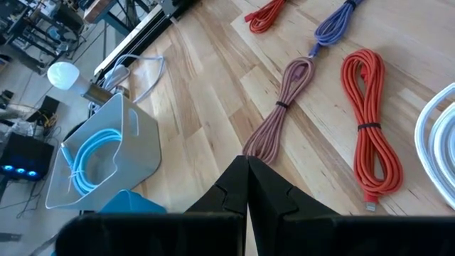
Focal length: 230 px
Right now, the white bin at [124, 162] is 28.1 centimeters from the gripper tips.
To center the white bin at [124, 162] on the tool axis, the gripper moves 16.5 centimeters left and 10.4 centimeters down.
